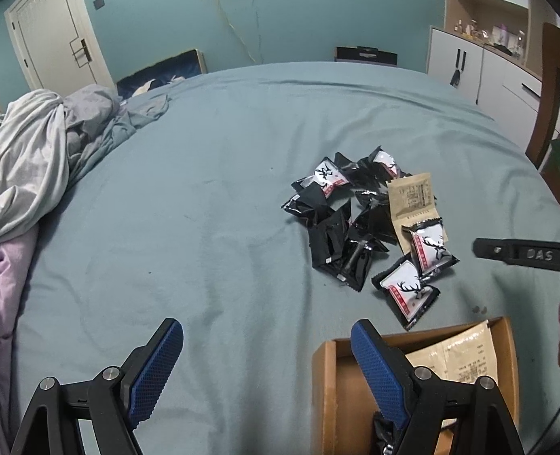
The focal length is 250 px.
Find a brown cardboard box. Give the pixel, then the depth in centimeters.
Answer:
(327, 403), 11.9 centimeters

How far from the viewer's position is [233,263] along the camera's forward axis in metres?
0.27

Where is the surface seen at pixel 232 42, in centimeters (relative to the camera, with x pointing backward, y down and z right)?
(-134.0, -127.5, -30.0)

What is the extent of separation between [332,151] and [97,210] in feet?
1.36

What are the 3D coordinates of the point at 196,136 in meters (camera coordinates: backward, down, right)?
(-0.465, -0.189, -0.166)

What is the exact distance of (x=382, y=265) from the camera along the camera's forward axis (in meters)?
0.26

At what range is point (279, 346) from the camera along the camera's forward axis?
0.21 meters

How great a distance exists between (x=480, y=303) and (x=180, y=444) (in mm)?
355

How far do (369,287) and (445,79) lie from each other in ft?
5.93

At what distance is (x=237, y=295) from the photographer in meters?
0.24

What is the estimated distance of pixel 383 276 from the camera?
22.8 centimetres

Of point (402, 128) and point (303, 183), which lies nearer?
point (303, 183)

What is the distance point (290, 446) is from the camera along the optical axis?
0.15m

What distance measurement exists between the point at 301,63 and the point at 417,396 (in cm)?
95.1

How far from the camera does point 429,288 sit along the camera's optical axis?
220mm

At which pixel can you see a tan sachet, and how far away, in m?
(412,200), 0.274 m

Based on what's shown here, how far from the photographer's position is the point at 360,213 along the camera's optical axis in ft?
0.94

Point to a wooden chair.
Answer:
(554, 99)

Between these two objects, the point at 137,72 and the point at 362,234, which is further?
the point at 137,72

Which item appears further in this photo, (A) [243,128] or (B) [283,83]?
(B) [283,83]
